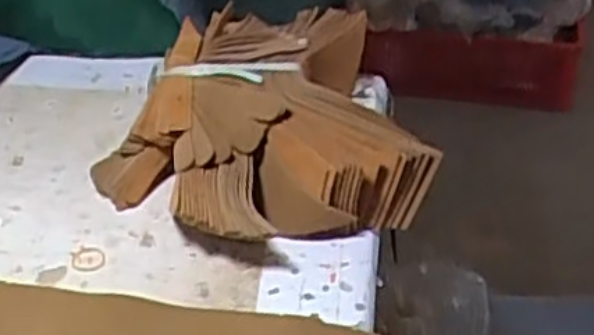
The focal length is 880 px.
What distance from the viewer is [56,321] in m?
0.488

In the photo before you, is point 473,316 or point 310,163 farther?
point 473,316

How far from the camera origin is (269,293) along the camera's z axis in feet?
1.684

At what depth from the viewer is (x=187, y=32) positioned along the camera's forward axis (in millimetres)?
633

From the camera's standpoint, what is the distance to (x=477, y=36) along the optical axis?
2008 millimetres

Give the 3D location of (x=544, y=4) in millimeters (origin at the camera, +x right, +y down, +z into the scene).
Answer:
(575, -379, 2055)

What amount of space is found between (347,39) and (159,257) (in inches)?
8.49

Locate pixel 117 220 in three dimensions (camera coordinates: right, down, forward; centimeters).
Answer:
(-11.6, 3.4, 56.5)

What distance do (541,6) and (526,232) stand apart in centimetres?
52.9

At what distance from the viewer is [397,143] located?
547 mm

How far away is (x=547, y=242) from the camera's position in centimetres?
196.9

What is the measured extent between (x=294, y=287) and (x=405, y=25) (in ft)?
5.377

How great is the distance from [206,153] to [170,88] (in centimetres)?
8.1

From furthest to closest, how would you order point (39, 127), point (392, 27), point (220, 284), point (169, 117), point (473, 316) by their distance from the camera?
point (392, 27) → point (473, 316) → point (39, 127) → point (169, 117) → point (220, 284)

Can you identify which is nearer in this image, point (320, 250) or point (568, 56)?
point (320, 250)

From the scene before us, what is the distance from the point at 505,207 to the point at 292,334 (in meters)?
1.514

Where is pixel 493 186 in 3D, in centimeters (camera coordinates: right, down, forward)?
(42.4, 4.2, 192.4)

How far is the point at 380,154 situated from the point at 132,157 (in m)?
0.166

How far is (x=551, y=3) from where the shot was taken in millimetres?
2074

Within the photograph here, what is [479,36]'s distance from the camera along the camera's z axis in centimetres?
201.3

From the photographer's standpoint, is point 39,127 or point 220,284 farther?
point 39,127

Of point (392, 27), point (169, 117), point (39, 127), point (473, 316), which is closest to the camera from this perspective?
point (169, 117)

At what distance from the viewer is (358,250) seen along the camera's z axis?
0.547 meters
